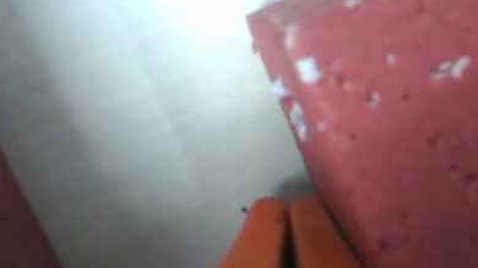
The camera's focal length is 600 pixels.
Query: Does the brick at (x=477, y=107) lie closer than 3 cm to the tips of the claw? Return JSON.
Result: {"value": false}
